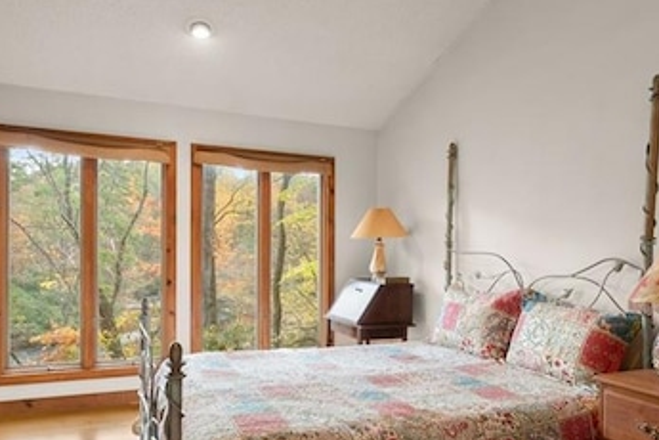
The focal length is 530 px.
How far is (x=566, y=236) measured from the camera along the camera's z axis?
121 inches

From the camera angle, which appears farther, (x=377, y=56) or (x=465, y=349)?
(x=377, y=56)

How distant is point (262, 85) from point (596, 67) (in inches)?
93.8

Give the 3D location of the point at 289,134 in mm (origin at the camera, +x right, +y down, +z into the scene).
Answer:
(-363, -740, 4799)

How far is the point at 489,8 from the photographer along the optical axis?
3732 mm

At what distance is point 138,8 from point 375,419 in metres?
2.88

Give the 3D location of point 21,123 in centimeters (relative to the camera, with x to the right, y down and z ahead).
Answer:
(-228, -70, 396)

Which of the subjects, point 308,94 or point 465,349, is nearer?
point 465,349

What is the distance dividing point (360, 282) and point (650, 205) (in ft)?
7.87

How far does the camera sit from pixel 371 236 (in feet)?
13.8

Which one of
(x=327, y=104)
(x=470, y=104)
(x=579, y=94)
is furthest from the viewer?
(x=327, y=104)

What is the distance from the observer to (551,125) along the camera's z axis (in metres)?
3.21

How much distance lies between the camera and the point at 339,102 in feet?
15.3

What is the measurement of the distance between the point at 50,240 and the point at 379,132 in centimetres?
301

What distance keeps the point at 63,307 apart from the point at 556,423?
11.7 ft

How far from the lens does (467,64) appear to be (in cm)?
394

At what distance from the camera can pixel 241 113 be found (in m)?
4.60

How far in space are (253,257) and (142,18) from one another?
2.09 meters

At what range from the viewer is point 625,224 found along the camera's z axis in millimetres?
2732

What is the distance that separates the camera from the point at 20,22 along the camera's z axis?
11.2 ft

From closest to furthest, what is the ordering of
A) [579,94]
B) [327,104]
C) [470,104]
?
[579,94] → [470,104] → [327,104]

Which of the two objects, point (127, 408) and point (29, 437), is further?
point (127, 408)

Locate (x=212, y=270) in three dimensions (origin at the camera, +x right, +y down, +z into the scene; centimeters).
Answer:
(-101, 45, 453)
